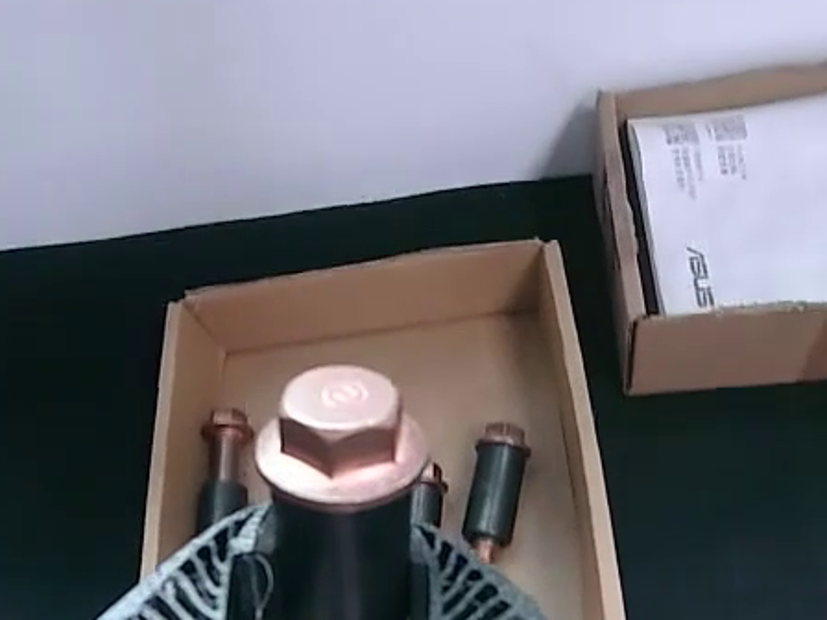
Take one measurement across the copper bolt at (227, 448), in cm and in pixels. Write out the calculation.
Actual size: about 2.9 cm
Endpoints: (227, 408), (227, 480)
Apparent size = 480 - 408 = 72 px
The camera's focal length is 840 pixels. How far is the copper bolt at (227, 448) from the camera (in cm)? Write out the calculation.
Depth = focal length * actual size / apparent size = 840 * 2.9 / 72 = 33.8 cm
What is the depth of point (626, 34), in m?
0.321
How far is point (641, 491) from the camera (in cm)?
30.8
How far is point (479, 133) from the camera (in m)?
0.363
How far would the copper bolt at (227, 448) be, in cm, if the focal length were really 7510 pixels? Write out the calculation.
Depth = focal length * actual size / apparent size = 7510 * 2.9 / 72 = 302.5 cm
